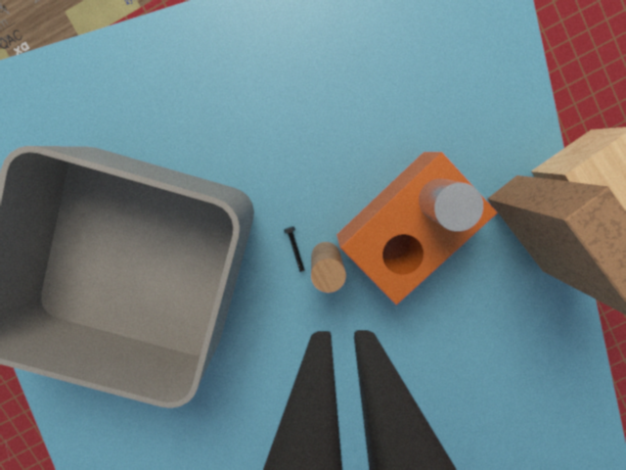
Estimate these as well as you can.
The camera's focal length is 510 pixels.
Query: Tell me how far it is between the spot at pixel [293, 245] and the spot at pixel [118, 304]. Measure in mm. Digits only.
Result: 117
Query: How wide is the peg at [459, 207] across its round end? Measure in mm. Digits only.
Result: 22
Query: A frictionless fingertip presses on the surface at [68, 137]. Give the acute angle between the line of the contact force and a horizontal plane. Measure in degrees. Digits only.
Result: 90
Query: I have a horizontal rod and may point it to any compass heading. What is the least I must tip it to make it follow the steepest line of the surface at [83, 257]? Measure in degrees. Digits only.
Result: 0
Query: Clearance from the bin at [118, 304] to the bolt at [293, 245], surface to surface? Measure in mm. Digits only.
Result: 20
